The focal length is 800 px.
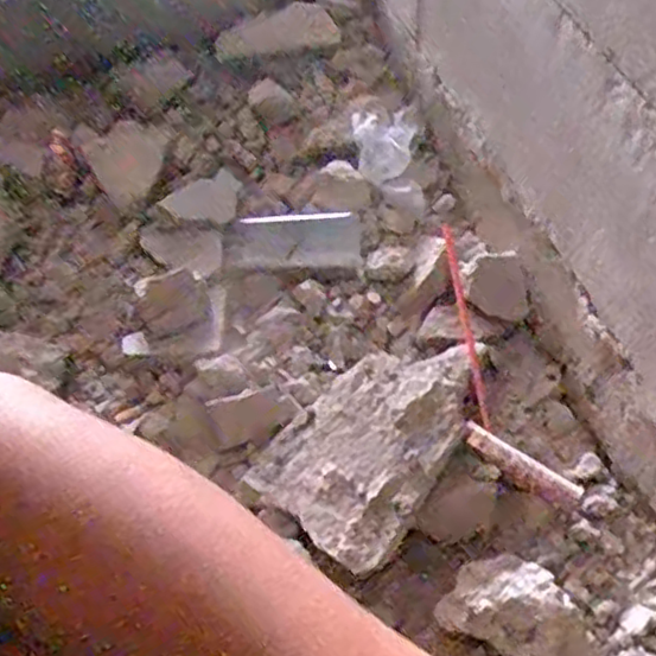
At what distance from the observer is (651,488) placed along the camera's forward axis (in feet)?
2.30

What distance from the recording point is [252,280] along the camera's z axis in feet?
2.97

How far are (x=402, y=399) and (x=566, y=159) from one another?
11.16 inches

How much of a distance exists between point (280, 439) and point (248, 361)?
4.32 inches

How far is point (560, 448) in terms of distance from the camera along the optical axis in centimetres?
76.4

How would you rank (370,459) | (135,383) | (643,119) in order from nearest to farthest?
1. (643,119)
2. (370,459)
3. (135,383)

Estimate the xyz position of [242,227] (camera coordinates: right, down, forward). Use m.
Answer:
(-0.098, -0.117, 0.923)

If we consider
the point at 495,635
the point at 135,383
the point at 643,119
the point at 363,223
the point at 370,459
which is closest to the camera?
the point at 643,119

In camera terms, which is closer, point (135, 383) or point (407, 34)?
point (135, 383)

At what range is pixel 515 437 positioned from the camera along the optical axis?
76.4 centimetres

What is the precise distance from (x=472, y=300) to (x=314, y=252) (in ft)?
0.68

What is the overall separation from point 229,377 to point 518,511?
0.30 m

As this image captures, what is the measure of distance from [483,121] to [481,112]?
0.01 meters

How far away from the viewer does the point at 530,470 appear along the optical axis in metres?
0.73

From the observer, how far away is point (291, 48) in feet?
3.13

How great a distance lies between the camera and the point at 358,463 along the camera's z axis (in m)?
0.71

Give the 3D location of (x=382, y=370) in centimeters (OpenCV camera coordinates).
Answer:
(5.2, 4.1, 76.2)

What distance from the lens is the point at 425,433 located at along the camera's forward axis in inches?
27.57

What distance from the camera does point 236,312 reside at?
0.88 meters

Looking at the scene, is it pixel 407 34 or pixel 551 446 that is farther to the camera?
pixel 407 34

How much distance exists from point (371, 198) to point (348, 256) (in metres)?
0.08

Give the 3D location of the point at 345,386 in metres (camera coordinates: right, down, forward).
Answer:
(0.017, 0.056, 0.765)

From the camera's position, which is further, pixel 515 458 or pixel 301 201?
pixel 301 201
